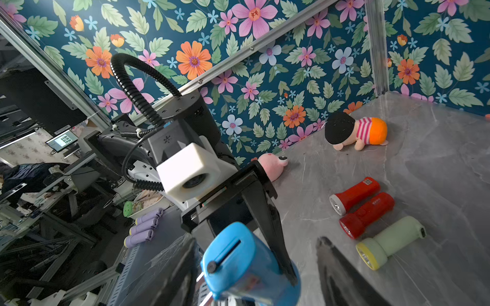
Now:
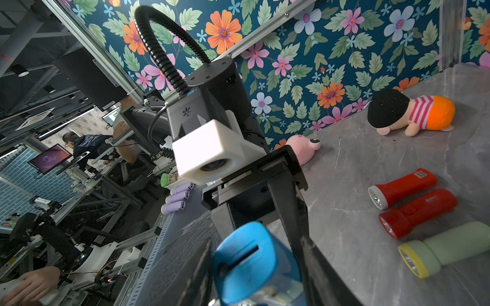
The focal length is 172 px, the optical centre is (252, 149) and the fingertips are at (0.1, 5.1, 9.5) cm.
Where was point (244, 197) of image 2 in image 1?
[222, 212]
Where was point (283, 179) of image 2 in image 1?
[255, 188]
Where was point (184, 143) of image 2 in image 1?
[167, 165]
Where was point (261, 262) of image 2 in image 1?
[243, 252]
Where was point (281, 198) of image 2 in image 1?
[255, 205]
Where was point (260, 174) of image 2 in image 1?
[235, 188]
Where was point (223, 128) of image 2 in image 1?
[200, 149]
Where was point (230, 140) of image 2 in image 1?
[207, 158]
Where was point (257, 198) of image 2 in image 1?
[234, 212]
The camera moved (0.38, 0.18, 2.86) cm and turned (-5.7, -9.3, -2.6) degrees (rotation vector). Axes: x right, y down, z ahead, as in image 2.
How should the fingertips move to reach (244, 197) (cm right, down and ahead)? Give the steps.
In image 1: (222, 212)
Lens distortion: small
With the camera's turn undone = (222, 212) rotated by (5.7, 9.3, 2.6) degrees = (248, 192)
Parallax in y = 192 - 197 = -5 px, too small to triangulate
Depth by eye ≈ 15.5 cm
Right of the camera ≈ -0.7 cm
Down from the camera ≈ 4.1 cm
From the fingertips = (right, down, depth) - fingertips = (-0.7, 4.1, 15.5) - (0.1, 5.1, 9.5) = (-0.8, -1.0, 6.0) cm
Between the fingers? no
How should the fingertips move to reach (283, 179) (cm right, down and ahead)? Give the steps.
In image 1: (255, 188)
Lens distortion: small
With the camera's turn undone = (255, 188) rotated by (5.7, 9.3, 2.6) degrees = (282, 172)
Parallax in y = 172 - 179 = -7 px, too small to triangulate
Depth by eye ≈ 14.3 cm
Right of the camera = (x - centre x) * depth / focal length = (283 - 252) * 14.3 / 172 = 2.6 cm
Down from the camera = (y - centre y) * depth / focal length = (179 - 149) * 14.3 / 172 = 2.5 cm
From the fingertips = (right, down, depth) - fingertips = (2.6, 2.5, 14.3) - (0.1, 5.1, 9.5) = (2.5, -2.6, 4.8) cm
Between the fingers? no
